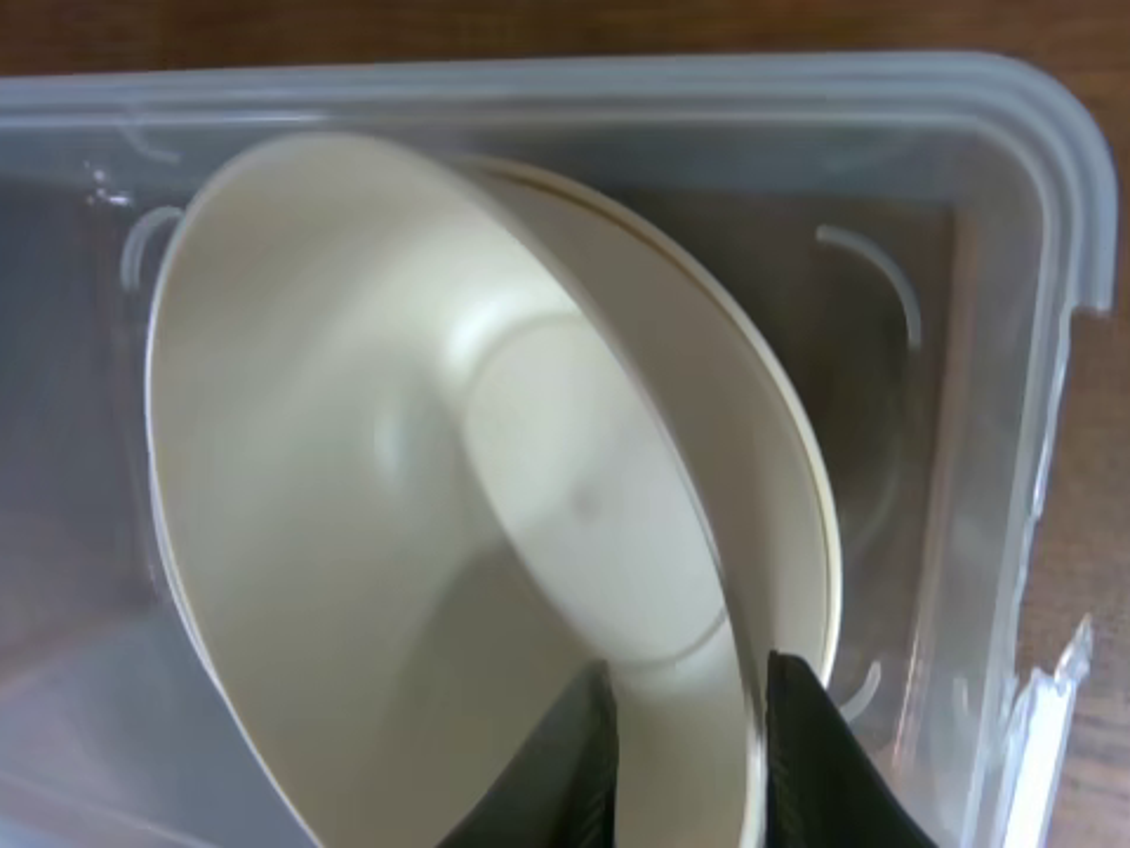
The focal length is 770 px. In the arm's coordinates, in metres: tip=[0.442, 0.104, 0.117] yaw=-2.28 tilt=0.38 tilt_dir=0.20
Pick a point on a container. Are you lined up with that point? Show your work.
Container: at (881, 187)
Where the gripper would land: (809, 464)
Gap right in the image ≈ 0.016 m
Gap up in the image ≈ 0.073 m
Image right, in the arm's axes = (cos(yaw), sin(yaw)) = (cos(-2.28), sin(-2.28)) = (-0.651, -0.759)
Image up, in the arm's axes = (-sin(yaw), cos(yaw)) = (0.759, -0.651)
Move = gap right × image right + gap up × image up = 0.016 × (-0.651, -0.759) + 0.073 × (0.759, -0.651) = (0.045, -0.060) m
Target = tip + move = (0.442, 0.104) + (0.045, -0.060) = (0.487, 0.044) m
Length of the move = √(0.045² + (-0.060)²) = 0.075 m
Lined up (within 0.02 m)? 0.075 ≥ 0.02, so no
